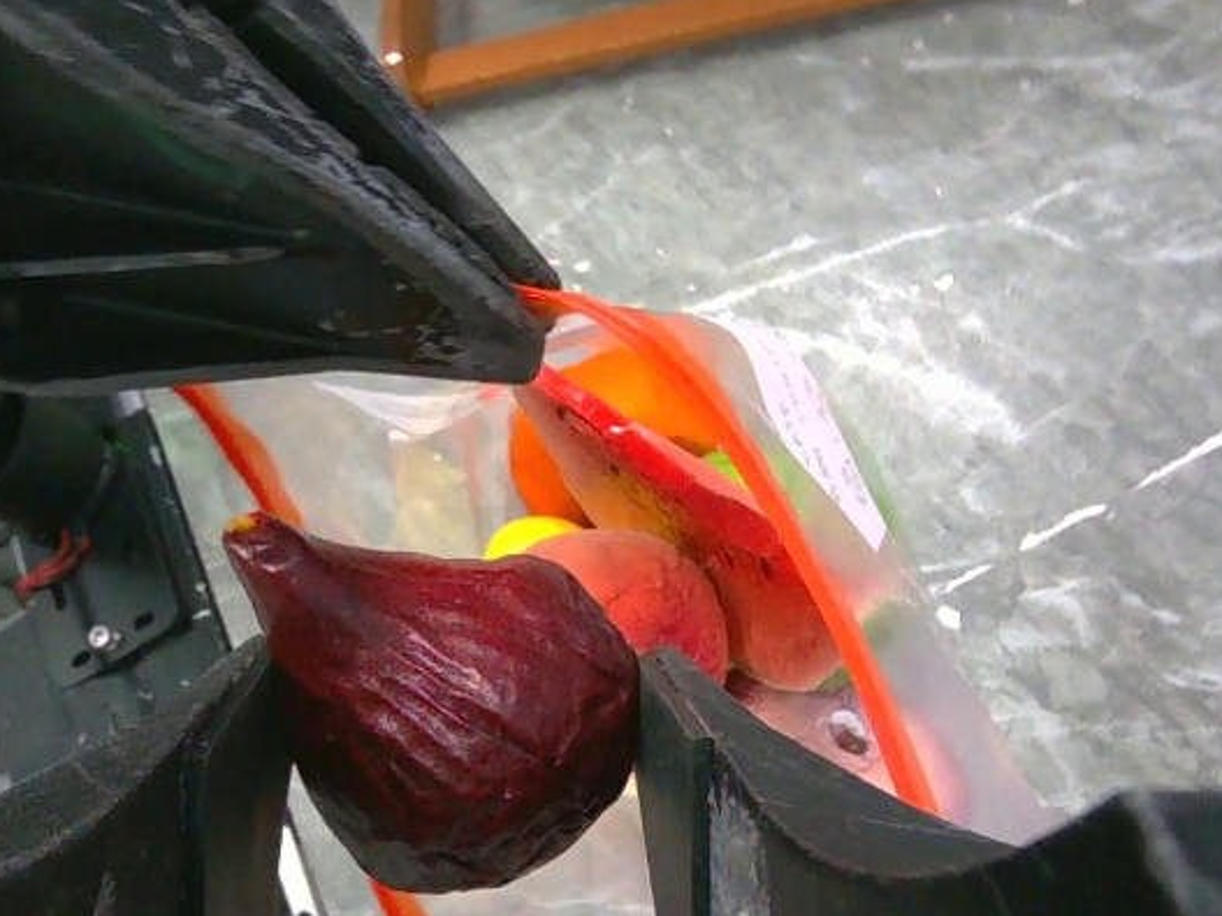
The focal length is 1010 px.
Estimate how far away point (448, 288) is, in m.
0.134
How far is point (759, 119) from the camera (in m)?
0.423
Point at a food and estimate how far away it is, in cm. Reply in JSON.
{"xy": [457, 696], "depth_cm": 12.7}
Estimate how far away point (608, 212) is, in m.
0.435
